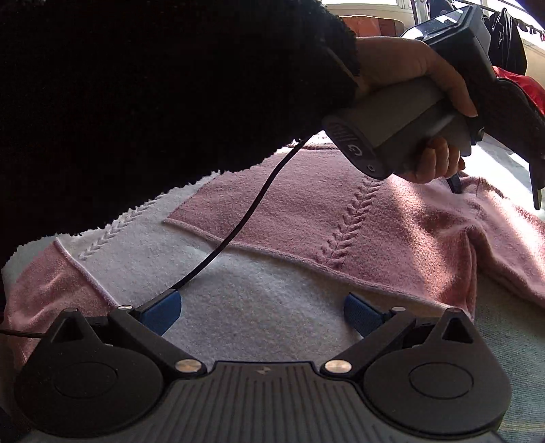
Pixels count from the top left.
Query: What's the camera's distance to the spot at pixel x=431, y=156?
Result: 118 mm.
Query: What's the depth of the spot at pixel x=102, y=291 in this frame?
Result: 183 mm.
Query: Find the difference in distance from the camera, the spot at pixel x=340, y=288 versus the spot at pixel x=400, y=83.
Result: 47 mm.
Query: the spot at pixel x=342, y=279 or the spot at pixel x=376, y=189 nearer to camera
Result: The spot at pixel x=342, y=279.
